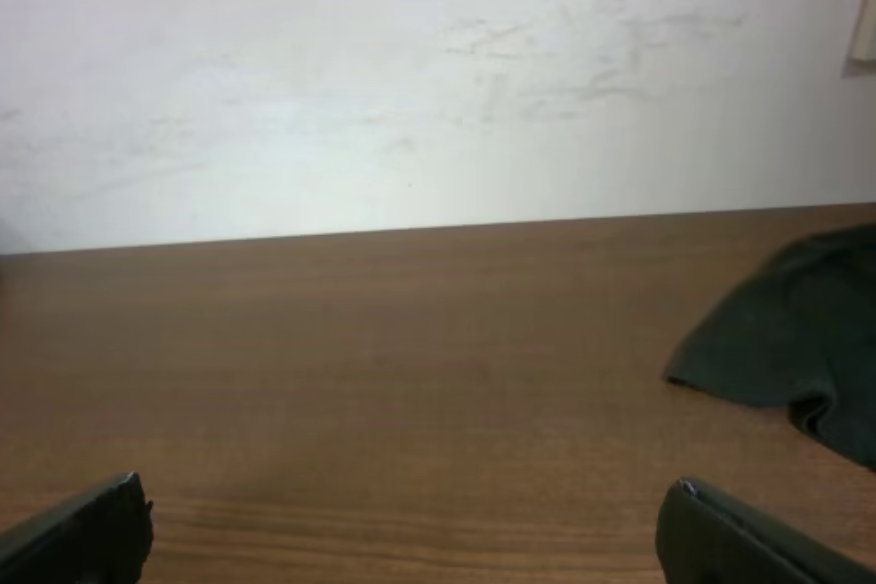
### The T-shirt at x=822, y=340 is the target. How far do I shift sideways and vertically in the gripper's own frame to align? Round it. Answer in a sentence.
To line the gripper up with the T-shirt at x=822, y=340 in its own frame, it should move 29 centimetres to the right and 11 centimetres down.

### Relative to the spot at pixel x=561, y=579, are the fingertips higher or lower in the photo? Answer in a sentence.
In the photo, the fingertips appear higher than the spot at pixel x=561, y=579.

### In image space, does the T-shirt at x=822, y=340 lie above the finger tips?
Yes.

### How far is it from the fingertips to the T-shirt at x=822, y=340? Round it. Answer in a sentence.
Distance from the claw tips to the T-shirt is estimated at 41 centimetres.

